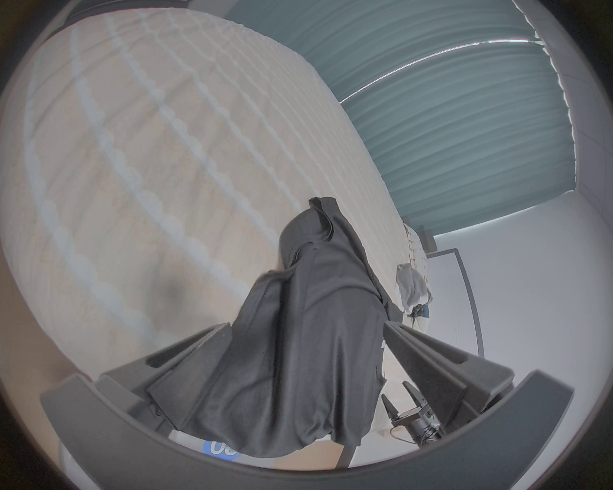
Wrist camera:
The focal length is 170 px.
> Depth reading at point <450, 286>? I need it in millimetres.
1111
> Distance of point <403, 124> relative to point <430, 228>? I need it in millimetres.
1189
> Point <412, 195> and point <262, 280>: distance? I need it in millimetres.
1824
